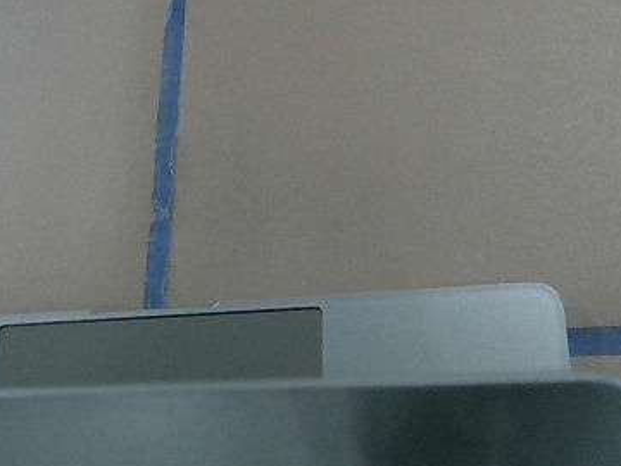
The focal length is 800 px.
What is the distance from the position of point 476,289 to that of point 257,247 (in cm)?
8.9

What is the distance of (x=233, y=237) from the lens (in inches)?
12.78

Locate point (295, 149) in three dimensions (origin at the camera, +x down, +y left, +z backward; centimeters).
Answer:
(-3.5, 0.6, -33.3)

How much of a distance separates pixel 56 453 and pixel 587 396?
0.105 m

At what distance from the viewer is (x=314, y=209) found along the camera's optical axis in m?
0.321

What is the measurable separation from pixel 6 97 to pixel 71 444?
0.265 m

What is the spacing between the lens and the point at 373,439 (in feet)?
0.499

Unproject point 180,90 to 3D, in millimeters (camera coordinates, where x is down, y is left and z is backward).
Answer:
(-63, 58, -358)

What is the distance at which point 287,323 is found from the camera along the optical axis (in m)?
0.297

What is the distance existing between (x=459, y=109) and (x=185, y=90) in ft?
0.397

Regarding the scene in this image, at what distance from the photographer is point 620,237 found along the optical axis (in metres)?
0.289

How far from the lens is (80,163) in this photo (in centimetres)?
35.6

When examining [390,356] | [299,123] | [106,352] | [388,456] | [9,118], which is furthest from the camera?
[9,118]

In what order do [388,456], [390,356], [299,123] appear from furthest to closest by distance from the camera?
1. [299,123]
2. [390,356]
3. [388,456]

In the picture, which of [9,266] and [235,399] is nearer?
[235,399]

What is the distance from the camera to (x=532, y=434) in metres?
0.150

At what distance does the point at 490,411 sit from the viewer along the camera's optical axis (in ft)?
0.493

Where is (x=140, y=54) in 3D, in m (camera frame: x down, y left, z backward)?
(-0.082, 0.078, -0.370)

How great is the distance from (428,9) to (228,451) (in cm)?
24.2

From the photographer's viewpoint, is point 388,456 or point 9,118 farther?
point 9,118

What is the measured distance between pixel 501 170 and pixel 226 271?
114 mm

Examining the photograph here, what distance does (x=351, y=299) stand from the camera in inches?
11.59
